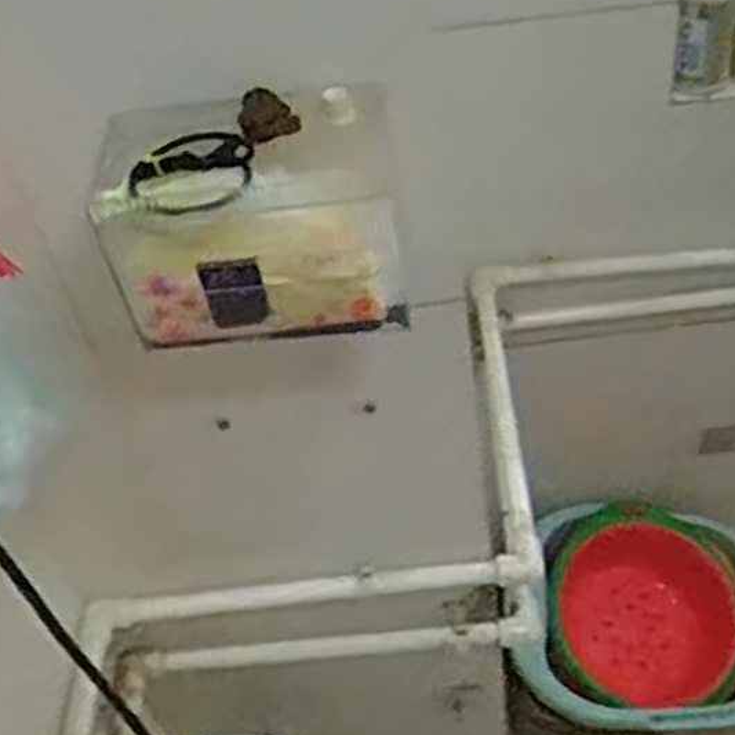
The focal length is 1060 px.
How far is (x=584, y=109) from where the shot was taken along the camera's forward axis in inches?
48.65

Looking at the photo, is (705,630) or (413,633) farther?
(705,630)

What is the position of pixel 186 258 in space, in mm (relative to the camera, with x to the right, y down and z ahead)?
(-101, -62, 607)

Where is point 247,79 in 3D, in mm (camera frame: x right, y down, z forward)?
(-75, -182, 673)

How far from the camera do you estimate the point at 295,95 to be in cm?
68.8

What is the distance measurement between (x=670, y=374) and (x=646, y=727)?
486 millimetres

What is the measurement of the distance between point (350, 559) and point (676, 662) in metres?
0.793

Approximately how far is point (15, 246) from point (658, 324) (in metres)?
0.919

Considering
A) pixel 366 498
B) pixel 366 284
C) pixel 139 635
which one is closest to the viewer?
pixel 366 284

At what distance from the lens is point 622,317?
1.364m

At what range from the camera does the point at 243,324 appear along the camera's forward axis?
25.14 inches

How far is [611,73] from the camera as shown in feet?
3.813

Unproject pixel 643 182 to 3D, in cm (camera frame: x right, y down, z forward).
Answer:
(35.9, -24.1, 134.4)

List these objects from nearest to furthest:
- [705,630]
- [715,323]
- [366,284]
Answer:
[366,284]
[715,323]
[705,630]

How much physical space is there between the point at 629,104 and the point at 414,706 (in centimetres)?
86.4

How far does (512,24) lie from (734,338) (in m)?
0.570

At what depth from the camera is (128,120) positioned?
61.7 cm

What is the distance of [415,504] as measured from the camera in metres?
0.933

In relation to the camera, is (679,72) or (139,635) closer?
(139,635)

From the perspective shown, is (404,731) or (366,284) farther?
(404,731)

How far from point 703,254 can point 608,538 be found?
0.504m

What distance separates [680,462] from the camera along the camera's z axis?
1.691 m

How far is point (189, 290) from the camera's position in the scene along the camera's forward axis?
24.42 inches
